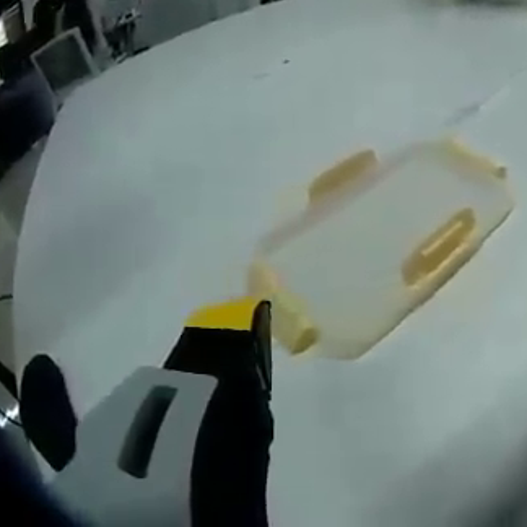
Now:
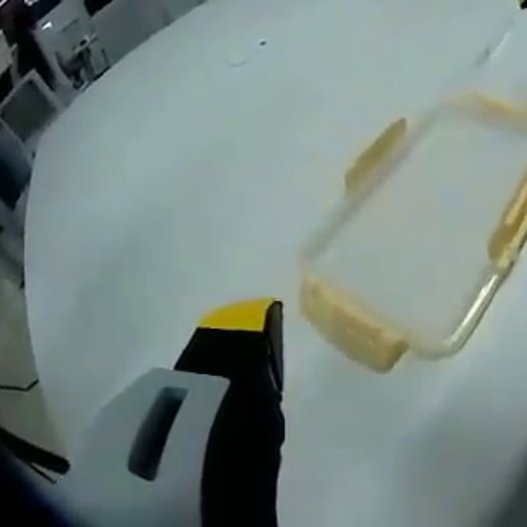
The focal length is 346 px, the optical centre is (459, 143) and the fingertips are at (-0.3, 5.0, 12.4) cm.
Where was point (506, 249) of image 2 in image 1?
[423, 278]
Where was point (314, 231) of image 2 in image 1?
[274, 232]
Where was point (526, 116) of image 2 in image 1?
[487, 168]
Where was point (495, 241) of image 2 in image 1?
[410, 267]
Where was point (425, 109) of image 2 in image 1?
[399, 146]
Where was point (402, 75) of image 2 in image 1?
[395, 113]
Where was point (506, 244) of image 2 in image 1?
[424, 274]
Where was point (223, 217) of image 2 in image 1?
[207, 204]
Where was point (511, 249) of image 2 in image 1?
[429, 279]
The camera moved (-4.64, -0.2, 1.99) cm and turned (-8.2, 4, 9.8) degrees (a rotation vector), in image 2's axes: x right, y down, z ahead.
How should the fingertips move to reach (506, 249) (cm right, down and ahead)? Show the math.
Match in image 1: (423, 278)
Lens distortion: small
Corrected for the turn = (423, 278) rotated by (8.2, -4, -9.8) degrees = (419, 231)
Shift in x = 419 - 506 = -87 px
Pixels from centre = 419 - 459 = -40 px
Depth = (focal length · move right - pixels from centre · move ahead) / shift = (346 · (-4.64) - (-40) · 1.99) / (-87) = (-1605.44 - (-79.6)) / (-87) = -1525.84 / (-87) = 17.5 cm
Right of the camera ≈ 2.5 cm
Down from the camera ≈ 5.6 cm
From the fingertips = (right, down, depth) - fingertips = (2.5, 5.6, 17.5) - (-0.3, 5.0, 12.4) = (2.8, 0.6, 5.1) cm
Between the fingers? no
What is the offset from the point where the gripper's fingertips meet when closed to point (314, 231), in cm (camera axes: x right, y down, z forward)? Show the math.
Match in image 1: (274, 232)
Lens distortion: too large to triangulate
Depth ≈ 20.2 cm
Right of the camera ≈ -9.3 cm
Down from the camera ≈ 5.6 cm
From the fingertips = (right, down, depth) - fingertips = (-9.3, 5.6, 20.2) - (-0.3, 5.0, 12.4) = (-9.0, 0.6, 7.8) cm
Between the fingers? no
